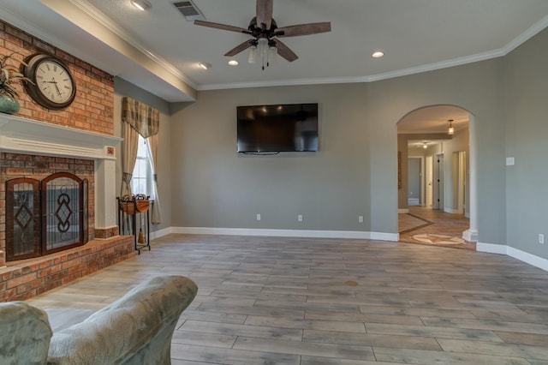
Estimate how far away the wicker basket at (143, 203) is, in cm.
441.8
